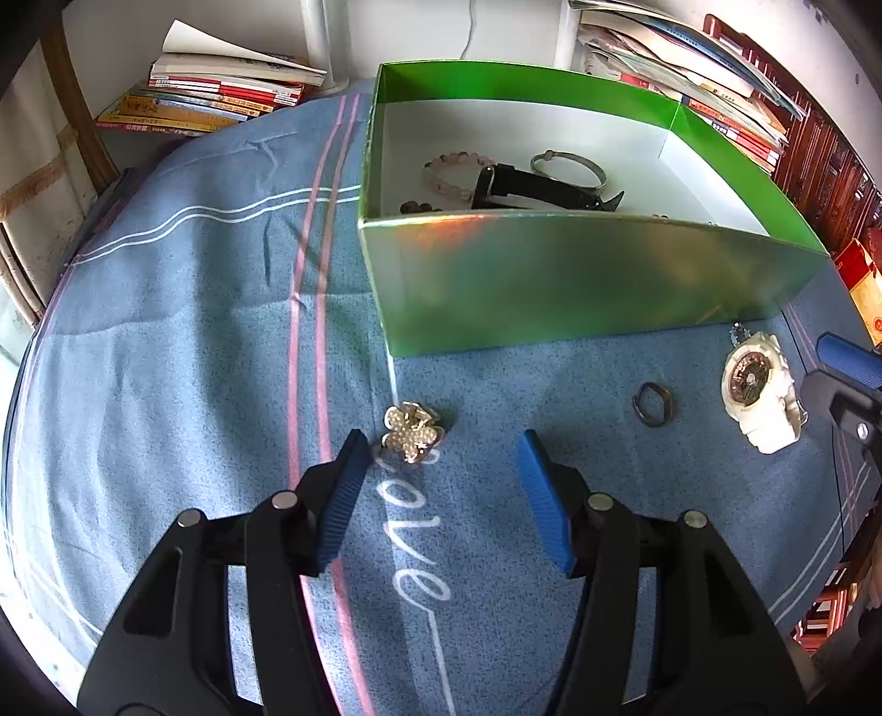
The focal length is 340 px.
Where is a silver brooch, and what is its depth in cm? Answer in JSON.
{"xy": [414, 433], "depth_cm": 12.6}
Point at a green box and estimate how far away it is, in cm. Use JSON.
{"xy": [457, 279], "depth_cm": 10.3}
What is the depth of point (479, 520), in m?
0.113
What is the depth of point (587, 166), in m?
0.226
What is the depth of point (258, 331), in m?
0.153
